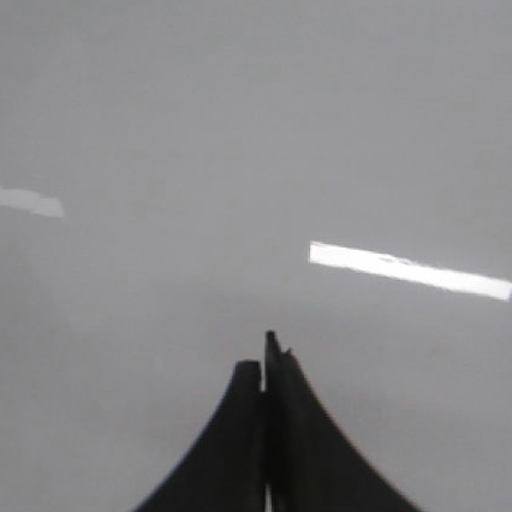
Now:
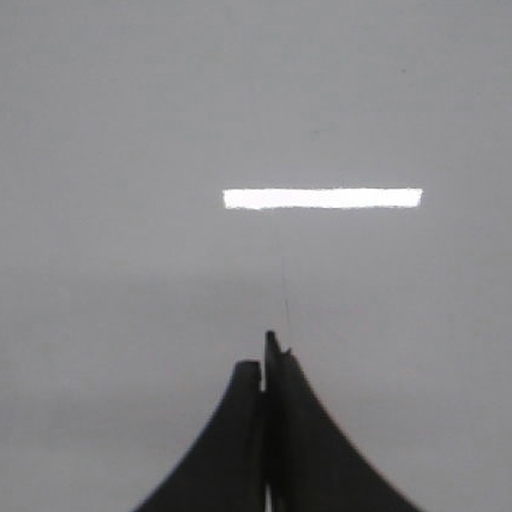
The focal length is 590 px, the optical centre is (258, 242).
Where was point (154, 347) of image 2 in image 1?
out of view
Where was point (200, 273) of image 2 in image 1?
hidden
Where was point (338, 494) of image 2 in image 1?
on the gripper
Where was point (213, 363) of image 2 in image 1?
out of view
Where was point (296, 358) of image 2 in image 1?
on the gripper
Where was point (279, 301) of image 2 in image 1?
hidden
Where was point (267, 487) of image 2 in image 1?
on the gripper
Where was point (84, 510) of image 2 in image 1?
out of view
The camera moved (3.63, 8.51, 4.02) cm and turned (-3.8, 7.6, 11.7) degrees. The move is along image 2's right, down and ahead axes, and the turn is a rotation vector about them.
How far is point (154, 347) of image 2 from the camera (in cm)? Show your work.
In image 1: out of view, so can't triangulate
Estimated depth ≈ 31.7 cm
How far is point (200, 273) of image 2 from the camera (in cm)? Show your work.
In image 1: hidden, so can't triangulate
Estimated depth ≈ 31.6 cm
